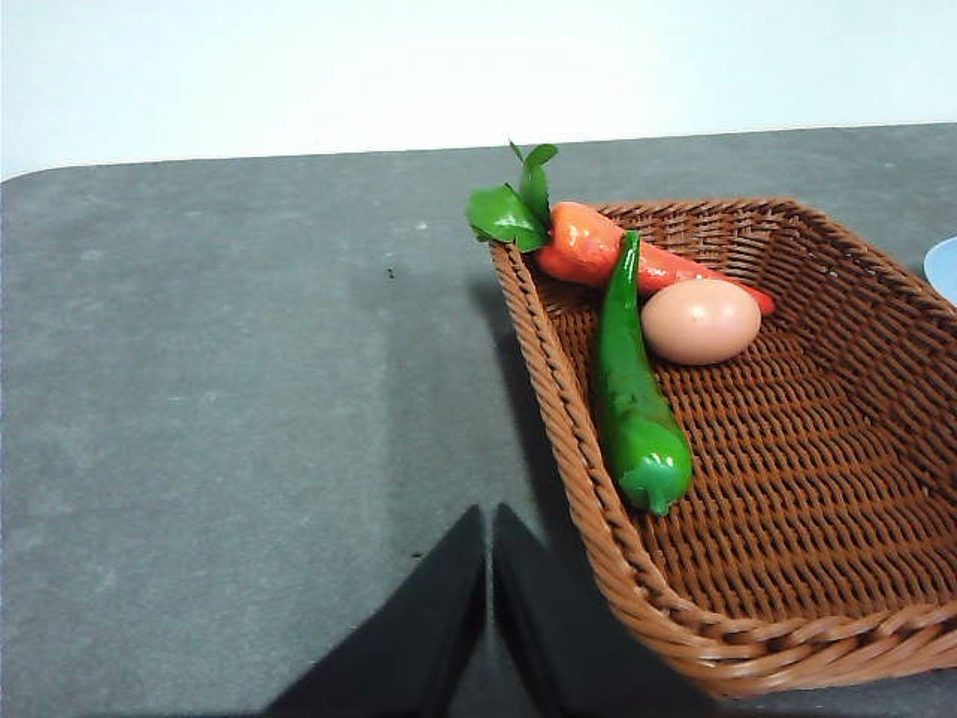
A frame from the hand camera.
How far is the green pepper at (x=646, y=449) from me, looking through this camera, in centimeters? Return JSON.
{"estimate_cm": 25.1}

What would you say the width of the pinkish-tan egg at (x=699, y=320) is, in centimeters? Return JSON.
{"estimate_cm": 5.8}

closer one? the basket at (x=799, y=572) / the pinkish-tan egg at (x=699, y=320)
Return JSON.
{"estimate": "basket"}

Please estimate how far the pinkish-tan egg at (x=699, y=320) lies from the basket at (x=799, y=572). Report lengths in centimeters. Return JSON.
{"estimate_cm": 13.0}

